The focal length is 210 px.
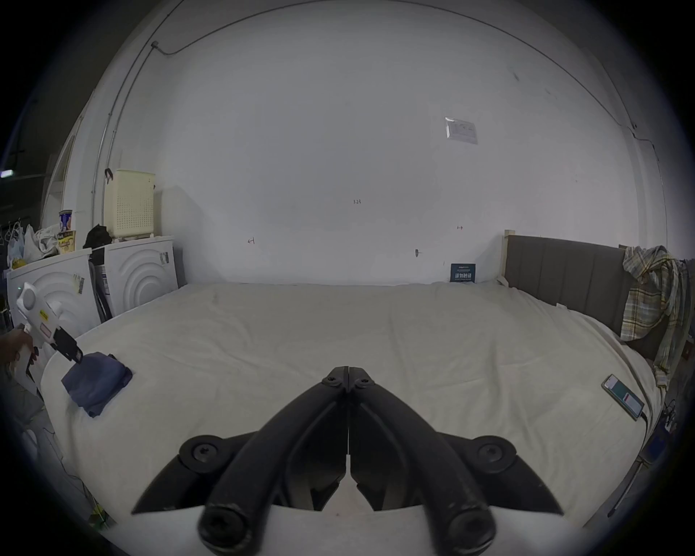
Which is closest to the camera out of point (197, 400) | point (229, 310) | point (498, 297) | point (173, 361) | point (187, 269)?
point (197, 400)

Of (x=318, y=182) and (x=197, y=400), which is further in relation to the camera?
(x=318, y=182)

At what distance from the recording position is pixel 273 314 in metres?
0.68

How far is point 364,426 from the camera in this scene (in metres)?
0.07

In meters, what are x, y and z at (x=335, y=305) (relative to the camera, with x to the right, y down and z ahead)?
(-0.047, 0.103, 0.778)

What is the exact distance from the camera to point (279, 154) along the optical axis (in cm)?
103.5

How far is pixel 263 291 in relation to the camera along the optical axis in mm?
960

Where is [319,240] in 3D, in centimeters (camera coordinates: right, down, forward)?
(-15.6, -21.3, 113.1)

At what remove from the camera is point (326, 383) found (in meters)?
0.09

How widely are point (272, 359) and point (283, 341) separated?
0.269 ft

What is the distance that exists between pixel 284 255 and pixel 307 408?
115.9cm

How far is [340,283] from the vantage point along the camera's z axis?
46.24 inches

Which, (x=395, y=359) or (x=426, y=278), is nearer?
(x=395, y=359)

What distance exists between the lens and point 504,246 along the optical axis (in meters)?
1.02

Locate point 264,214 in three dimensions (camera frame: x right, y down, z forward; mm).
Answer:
(-489, -377, 1116)

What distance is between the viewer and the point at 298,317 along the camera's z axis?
2.157ft

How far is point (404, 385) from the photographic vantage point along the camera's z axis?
351mm

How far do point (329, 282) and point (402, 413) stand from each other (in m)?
1.12

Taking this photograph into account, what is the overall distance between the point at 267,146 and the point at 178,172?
78.2 cm

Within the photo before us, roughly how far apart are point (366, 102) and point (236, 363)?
1.41m

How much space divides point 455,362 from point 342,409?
0.42 metres

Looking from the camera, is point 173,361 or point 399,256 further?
point 399,256

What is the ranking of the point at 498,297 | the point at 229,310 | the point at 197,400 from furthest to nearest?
1. the point at 498,297
2. the point at 229,310
3. the point at 197,400
